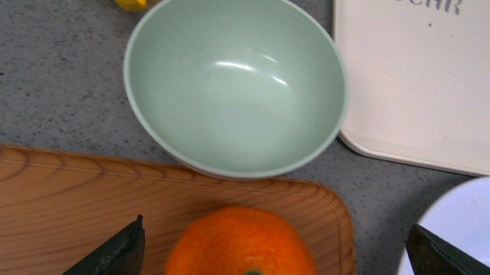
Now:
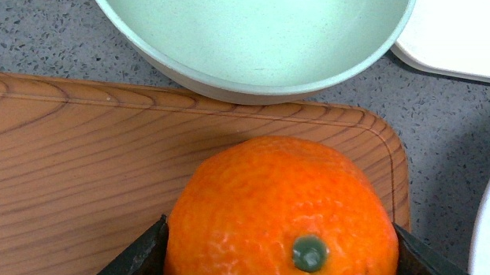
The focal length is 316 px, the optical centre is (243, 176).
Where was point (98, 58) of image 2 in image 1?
[126, 141]
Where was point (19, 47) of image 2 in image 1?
[72, 132]
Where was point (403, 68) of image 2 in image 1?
[353, 153]
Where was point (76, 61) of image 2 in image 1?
[110, 142]
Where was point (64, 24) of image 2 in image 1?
[105, 116]
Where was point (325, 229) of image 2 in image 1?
[264, 266]
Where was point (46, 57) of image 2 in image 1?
[89, 139]
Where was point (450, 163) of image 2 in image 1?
[389, 226]
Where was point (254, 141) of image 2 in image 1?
[228, 210]
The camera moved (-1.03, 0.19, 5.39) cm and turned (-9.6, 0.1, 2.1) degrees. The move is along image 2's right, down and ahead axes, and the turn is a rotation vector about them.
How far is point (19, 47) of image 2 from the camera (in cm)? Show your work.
Same point in image 1: (72, 132)
Lens distortion: small
With the camera's turn undone = (72, 132) rotated by (9.6, -0.1, -2.1) degrees = (62, 83)
Shift in x = 62 - 19 = 43 px
Pixels from centre = 62 - 243 = -181 px
Depth = (focal length * move right - pixels from centre * move ahead) / shift = (316 * (-1.03) - (-181) * 5.39) / 43 = (-325.48 - (-975.59)) / 43 = 650.11 / 43 = 15.1 cm
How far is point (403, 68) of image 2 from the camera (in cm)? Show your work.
Same point in image 1: (353, 153)
Lens distortion: small
With the camera's turn undone = (353, 153) rotated by (9.6, -0.1, -2.1) degrees = (354, 94)
Shift in x = 354 - 403 = -49 px
Pixels from centre = 354 - 243 = 111 px
Depth = (focal length * move right - pixels from centre * move ahead) / shift = (316 * (-1.03) - 111 * 5.39) / (-49) = (-325.48 - 598.29) / (-49) = -923.77 / (-49) = 18.9 cm
